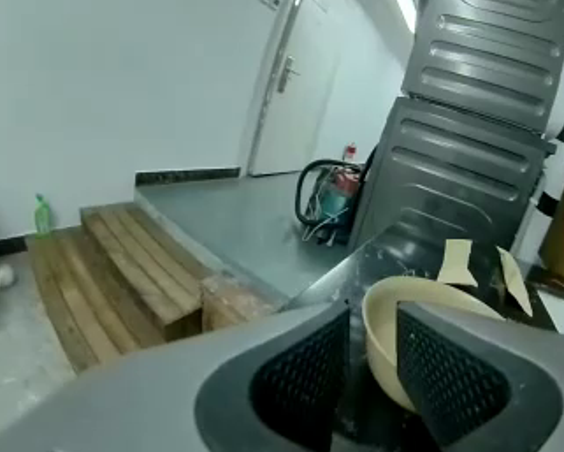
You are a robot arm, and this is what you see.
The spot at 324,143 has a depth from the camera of 3.248 m.
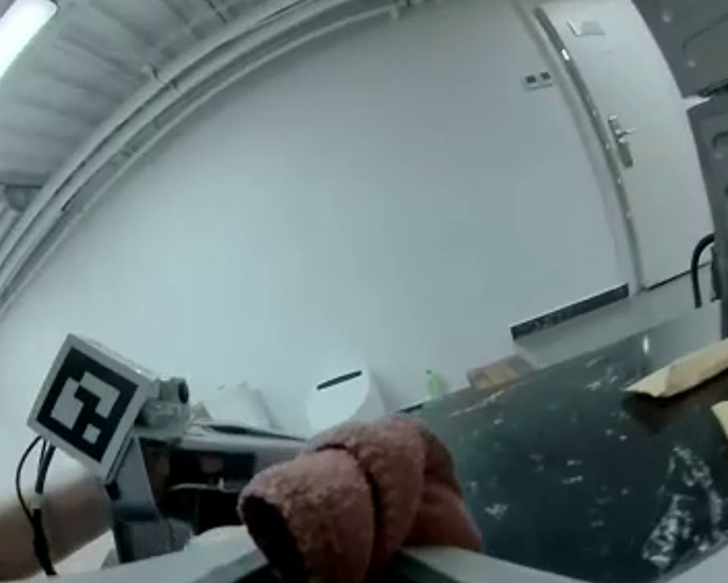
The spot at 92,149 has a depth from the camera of 1.629 m.
